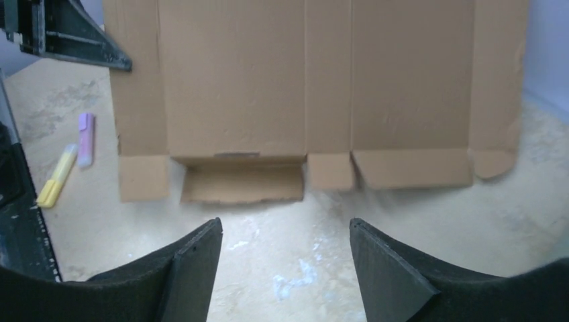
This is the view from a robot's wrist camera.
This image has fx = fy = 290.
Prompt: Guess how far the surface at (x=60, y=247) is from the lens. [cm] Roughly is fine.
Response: 44 centimeters

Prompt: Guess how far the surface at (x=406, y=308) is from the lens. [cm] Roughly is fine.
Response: 8 centimeters

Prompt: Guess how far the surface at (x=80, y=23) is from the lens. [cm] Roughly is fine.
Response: 31 centimeters

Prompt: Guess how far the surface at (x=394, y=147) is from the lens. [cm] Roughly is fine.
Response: 38 centimeters

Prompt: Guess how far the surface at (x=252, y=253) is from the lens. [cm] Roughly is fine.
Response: 39 centimeters

